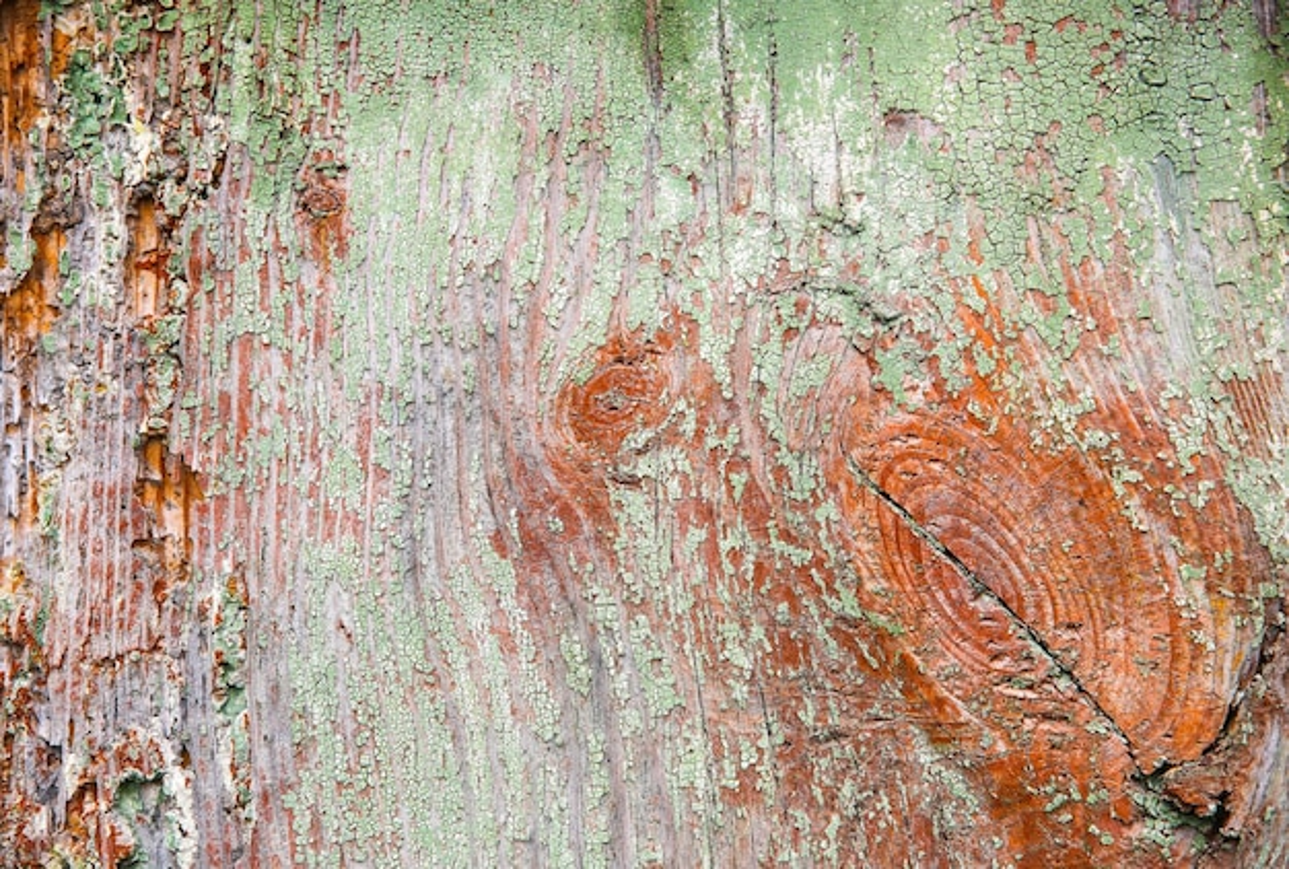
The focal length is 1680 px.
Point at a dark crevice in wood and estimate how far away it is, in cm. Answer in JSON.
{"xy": [995, 600], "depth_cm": 20.9}
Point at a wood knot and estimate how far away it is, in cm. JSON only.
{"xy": [616, 402], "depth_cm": 21.7}
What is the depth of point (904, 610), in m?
0.211
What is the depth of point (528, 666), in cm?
22.0
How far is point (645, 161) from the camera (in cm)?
22.1
